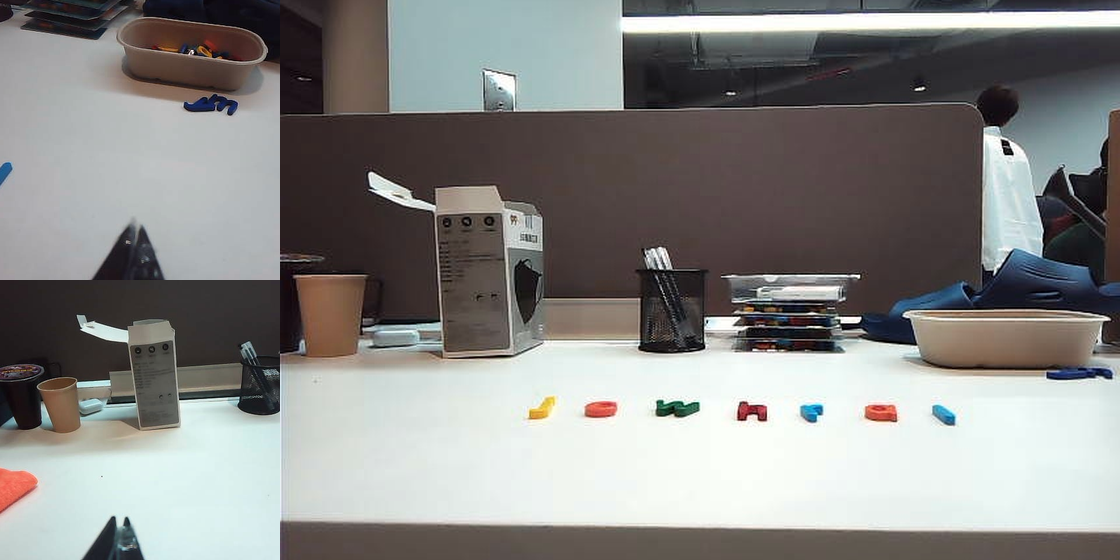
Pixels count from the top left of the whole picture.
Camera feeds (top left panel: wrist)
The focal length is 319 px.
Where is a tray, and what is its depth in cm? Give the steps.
Position in the image: (192, 58)
Endpoints: (123, 46), (260, 62)
Apparent span = √((260 - 123)² + (62 - 46)²) = 138 px
True span ≈ 16.2 cm
Depth = focal length × true span / apparent span = 319 × 16.2 / 138 = 37.4 cm
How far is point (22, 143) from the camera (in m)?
0.30
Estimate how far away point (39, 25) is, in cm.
53.2
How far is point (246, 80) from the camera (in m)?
0.41
